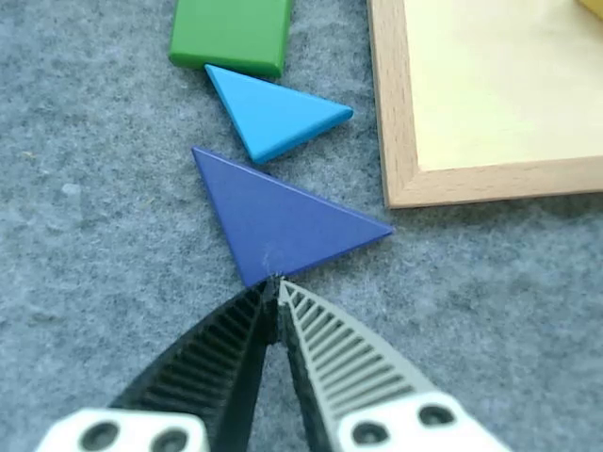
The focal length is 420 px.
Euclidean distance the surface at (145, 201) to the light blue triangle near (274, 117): 4.9 centimetres
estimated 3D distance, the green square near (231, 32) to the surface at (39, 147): 7.3 centimetres
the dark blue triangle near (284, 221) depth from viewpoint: 12.4 centimetres
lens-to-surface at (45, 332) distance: 13.5 centimetres
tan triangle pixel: not in the image
